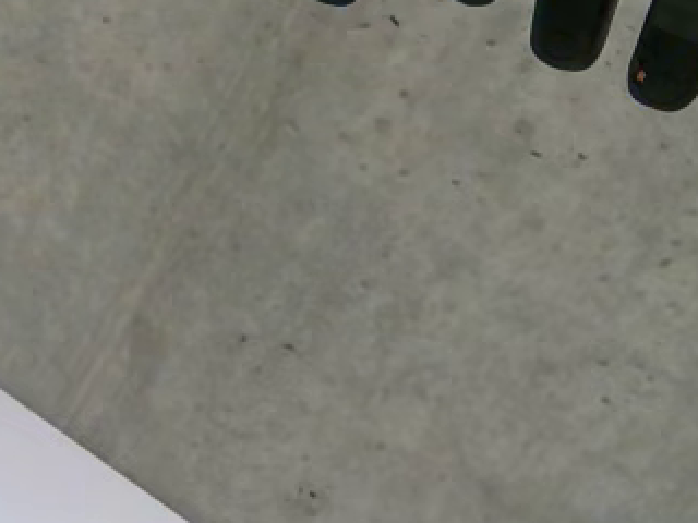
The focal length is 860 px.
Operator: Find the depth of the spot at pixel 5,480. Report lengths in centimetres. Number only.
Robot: 59.0
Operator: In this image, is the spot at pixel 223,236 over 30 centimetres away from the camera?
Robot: Yes.
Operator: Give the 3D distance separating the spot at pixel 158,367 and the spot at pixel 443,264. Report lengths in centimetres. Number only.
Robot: 24.5
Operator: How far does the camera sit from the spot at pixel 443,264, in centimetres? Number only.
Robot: 65.1
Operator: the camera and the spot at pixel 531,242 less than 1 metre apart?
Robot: Yes.
